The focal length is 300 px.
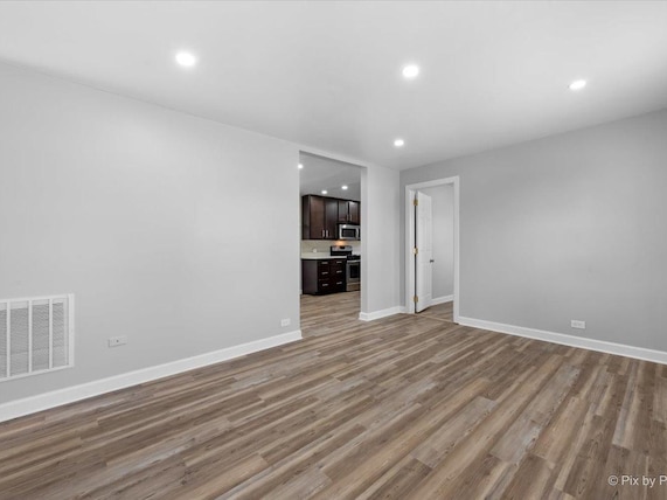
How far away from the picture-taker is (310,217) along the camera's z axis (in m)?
7.87

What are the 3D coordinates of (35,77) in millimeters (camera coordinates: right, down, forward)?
(-2340, -1356, 2422)

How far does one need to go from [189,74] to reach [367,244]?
3372 millimetres

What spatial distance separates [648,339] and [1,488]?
5.36m

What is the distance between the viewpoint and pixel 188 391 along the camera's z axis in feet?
8.66

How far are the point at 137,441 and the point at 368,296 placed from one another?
3.59 metres

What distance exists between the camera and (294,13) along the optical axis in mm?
1798

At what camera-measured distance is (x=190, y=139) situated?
316cm

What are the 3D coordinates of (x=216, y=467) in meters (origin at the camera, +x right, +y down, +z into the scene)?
(-0.66, 1.24, 1.71)

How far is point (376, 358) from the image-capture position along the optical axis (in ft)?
10.8

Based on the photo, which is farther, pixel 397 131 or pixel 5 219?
pixel 397 131

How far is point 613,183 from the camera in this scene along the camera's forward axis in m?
3.29

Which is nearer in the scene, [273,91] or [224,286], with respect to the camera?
[273,91]

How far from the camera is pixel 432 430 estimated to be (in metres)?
1.98

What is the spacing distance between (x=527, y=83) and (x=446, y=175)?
92.2 inches

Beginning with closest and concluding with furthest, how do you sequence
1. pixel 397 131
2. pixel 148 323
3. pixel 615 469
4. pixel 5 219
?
pixel 615 469, pixel 5 219, pixel 148 323, pixel 397 131

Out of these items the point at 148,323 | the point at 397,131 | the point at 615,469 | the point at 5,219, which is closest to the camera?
the point at 615,469

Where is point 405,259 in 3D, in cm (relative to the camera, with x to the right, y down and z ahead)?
(135, 19, 544)

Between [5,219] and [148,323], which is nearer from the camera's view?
[5,219]

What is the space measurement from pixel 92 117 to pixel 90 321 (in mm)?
1765

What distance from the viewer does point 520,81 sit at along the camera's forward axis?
248 centimetres

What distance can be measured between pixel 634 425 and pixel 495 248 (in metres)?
2.64

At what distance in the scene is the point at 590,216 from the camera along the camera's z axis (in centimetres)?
344
